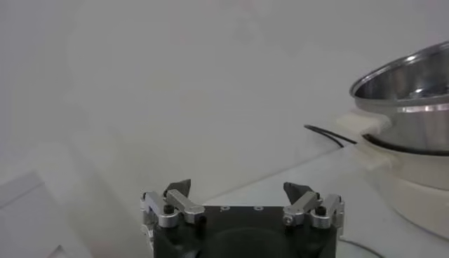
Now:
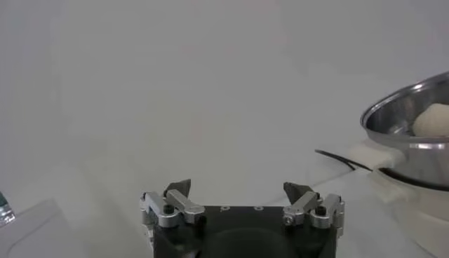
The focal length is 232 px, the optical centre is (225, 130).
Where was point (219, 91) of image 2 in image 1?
[208, 63]
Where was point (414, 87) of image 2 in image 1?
[407, 59]
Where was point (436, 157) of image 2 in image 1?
[423, 120]
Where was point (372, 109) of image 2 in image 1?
[363, 80]
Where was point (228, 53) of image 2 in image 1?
[218, 22]
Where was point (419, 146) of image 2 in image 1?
[407, 110]
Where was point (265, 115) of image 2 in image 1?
[255, 89]
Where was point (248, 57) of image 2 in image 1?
[238, 27]
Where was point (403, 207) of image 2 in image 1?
[386, 176]
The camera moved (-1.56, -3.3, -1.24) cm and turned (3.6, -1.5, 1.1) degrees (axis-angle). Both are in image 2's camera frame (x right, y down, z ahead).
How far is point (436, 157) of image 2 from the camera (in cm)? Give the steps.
In image 1: (423, 120)
Lens distortion: small
Without the rotation = (423, 120) rotated by (-3.6, 1.5, -1.1) degrees = (433, 131)
Parallax in y = 131 − 157 = -26 px
Pixels from centre = 131 − 130 = 1 px
Depth = (focal length × move down − pixels from centre × move ahead) / parallax = (232 × (-3.3) − 1 × (-1.24)) / (-26) = (-765.6 − (-1.24)) / (-26) = -764.36 / (-26) = 29.4 cm
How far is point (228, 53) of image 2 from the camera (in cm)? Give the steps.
In image 1: (218, 22)
Lens distortion: small
Without the rotation = (218, 22) rotated by (-3.6, 1.5, -1.1) degrees = (222, 39)
Parallax in y = 39 − 53 = -14 px
Pixels from centre = 39 − 130 = -91 px
Depth = (focal length × move down − pixels from centre × move ahead) / parallax = (232 × (-3.3) − (-91) × (-1.24)) / (-14) = (-765.6 − 112.84) / (-14) = -878.44 / (-14) = 62.7 cm
